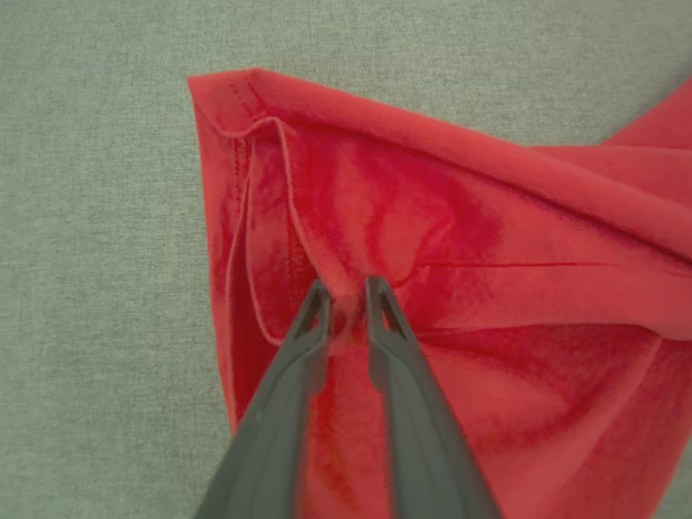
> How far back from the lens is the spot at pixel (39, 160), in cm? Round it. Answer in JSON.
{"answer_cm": 14}
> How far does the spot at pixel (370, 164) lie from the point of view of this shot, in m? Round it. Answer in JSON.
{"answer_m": 0.12}
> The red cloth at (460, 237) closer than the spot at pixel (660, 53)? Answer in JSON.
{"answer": true}
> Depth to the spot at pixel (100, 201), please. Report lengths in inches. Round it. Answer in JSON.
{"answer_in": 5}
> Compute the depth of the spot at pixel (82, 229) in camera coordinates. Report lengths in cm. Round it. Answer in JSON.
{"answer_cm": 13}
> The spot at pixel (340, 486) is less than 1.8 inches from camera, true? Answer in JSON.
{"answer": false}
